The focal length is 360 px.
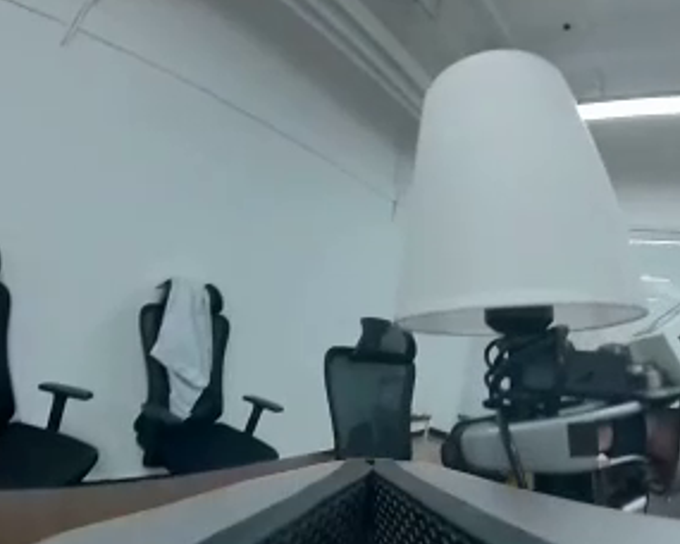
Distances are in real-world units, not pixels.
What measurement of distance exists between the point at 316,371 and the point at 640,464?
2275 mm

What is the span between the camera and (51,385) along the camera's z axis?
117.9cm

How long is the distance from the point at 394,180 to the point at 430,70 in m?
1.056

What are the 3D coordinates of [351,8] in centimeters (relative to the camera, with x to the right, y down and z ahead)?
(4.7, -144.2, 172.5)

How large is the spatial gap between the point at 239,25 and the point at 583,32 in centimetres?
261.3

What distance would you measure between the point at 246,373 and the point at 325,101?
1.872 m

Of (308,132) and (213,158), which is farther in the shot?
(308,132)

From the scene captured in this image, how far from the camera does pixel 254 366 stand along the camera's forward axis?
203.1 centimetres

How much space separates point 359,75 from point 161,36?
152.3 centimetres

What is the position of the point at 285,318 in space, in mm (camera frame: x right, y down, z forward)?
(-338, 285, 2188)

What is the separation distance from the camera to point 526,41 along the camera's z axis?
2582mm

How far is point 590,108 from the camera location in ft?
6.603

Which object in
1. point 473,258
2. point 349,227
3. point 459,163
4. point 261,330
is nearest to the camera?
point 473,258

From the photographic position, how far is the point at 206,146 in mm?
1833

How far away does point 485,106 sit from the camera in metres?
0.191

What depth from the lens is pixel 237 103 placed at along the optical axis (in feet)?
6.378

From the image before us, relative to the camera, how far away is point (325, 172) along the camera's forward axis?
7.924 feet

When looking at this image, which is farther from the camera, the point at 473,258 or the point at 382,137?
the point at 382,137

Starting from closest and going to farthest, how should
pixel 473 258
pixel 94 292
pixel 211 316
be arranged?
pixel 473 258 < pixel 94 292 < pixel 211 316

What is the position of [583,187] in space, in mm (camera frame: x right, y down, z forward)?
(128, -46, 164)

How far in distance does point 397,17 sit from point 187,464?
10.600 ft

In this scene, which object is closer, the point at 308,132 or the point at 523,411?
the point at 523,411

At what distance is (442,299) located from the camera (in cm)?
17.2
